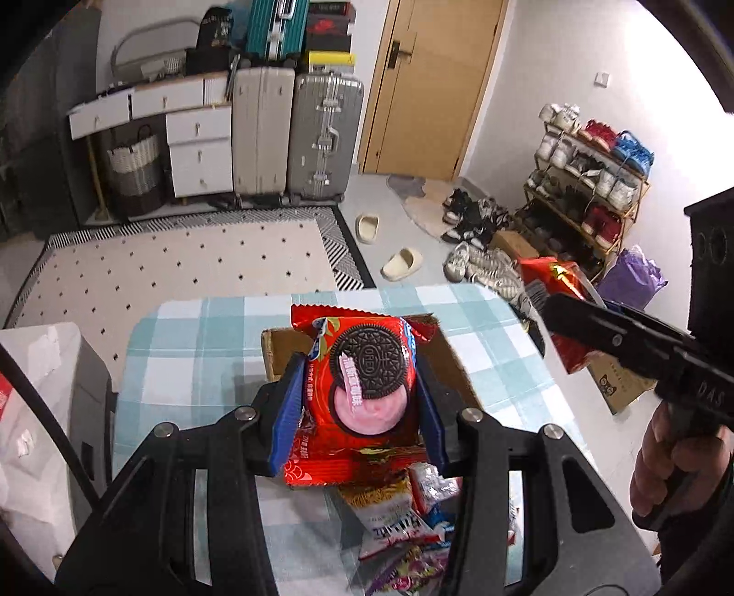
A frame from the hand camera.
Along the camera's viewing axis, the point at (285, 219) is 1.57 m out.
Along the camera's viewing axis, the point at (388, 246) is 1.55 m out.
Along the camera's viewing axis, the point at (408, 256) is 1.47 m out.
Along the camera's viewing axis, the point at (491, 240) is 1.69 m out.
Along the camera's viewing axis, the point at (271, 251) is 1.34 m out.
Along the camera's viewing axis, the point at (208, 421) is 0.33 m out.
